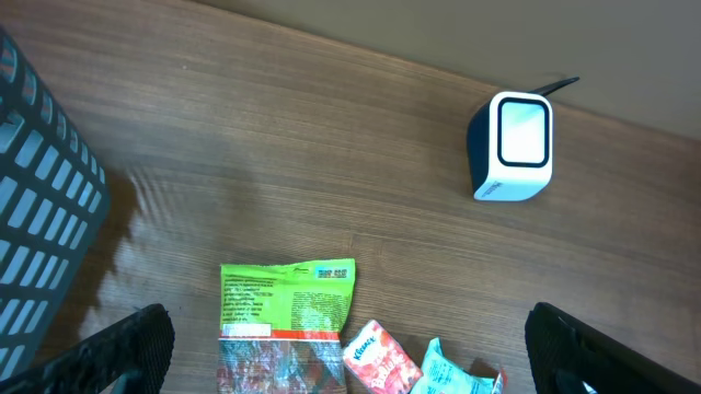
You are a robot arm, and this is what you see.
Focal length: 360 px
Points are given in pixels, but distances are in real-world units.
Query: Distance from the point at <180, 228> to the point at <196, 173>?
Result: 6.8 centimeters.
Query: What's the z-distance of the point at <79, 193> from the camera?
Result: 31.6 centimeters.
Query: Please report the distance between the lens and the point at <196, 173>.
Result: 41.9 centimeters.
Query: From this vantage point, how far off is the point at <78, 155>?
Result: 31.1 centimeters.
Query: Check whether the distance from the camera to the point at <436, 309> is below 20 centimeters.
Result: No.
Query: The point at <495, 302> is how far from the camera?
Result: 43.4 centimeters.
